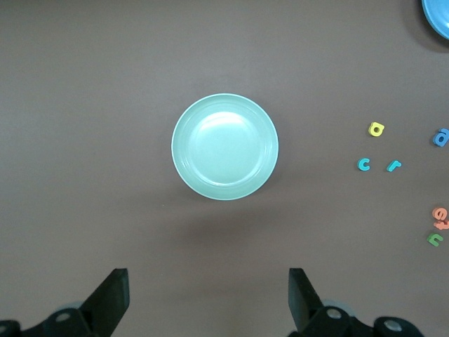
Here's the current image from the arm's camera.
How far should you strafe to line up with the green plate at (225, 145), in m? Answer in a sentence. Answer: In the left-right direction, the green plate is displaced from the claw by 0.008 m to the right.
The green plate is how far from the camera, in m? Answer in a sentence. Answer: Looking through the camera, the green plate is about 0.517 m away.
Looking through the gripper camera, what's the vertical distance between the gripper's aim line and the green plate, in m? Answer in a sentence. Answer: In the wrist view, the vertical jog that puts the tool tip in line with the green plate is 0.080 m up.
